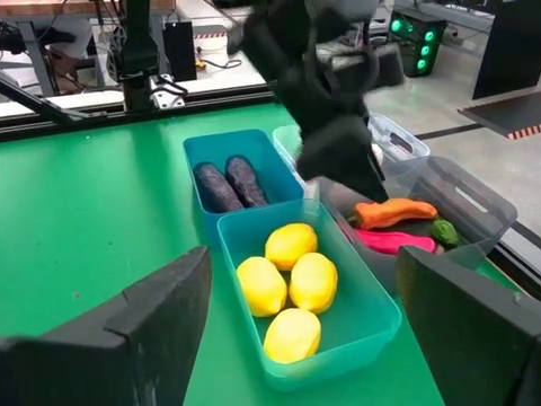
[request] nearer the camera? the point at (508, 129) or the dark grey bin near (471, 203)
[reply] The dark grey bin near (471, 203).
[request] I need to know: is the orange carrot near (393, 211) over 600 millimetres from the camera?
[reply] No.
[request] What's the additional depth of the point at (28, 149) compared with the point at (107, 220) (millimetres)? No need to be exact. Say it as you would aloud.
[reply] One hundred forty-one millimetres.
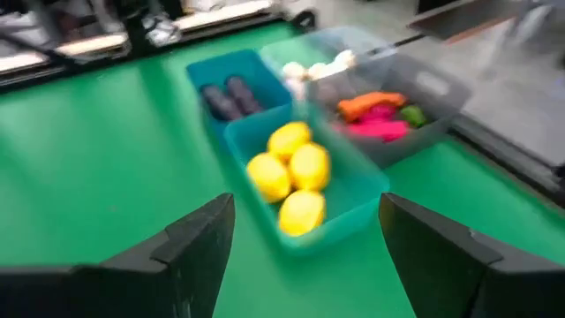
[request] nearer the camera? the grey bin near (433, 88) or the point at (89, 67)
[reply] The grey bin near (433, 88).
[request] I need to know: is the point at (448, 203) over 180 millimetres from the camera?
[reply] Yes.
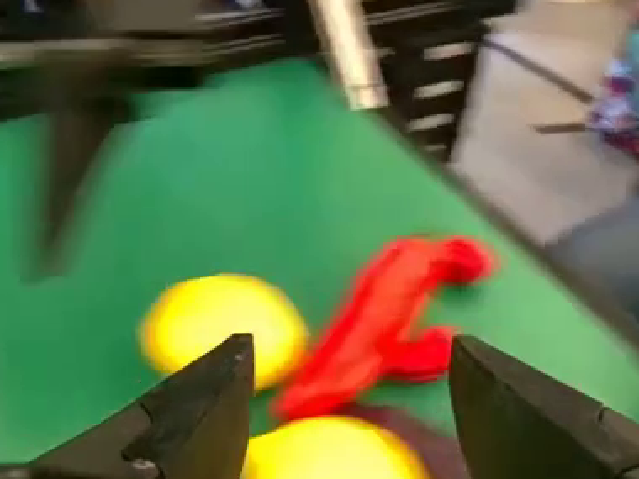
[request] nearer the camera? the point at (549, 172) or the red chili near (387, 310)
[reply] The red chili near (387, 310).
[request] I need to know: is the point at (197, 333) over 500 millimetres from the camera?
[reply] No.
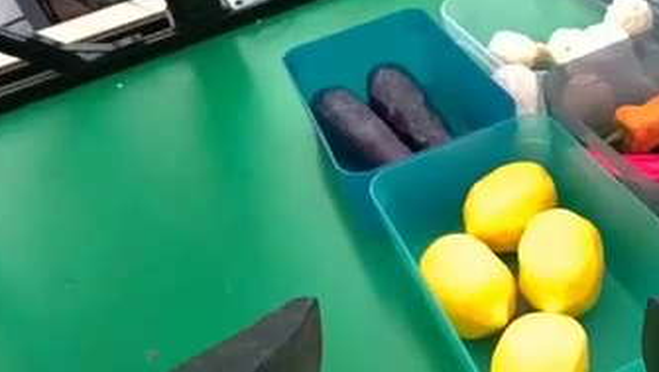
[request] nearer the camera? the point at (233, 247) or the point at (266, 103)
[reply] The point at (233, 247).
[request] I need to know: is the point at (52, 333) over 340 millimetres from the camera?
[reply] Yes.
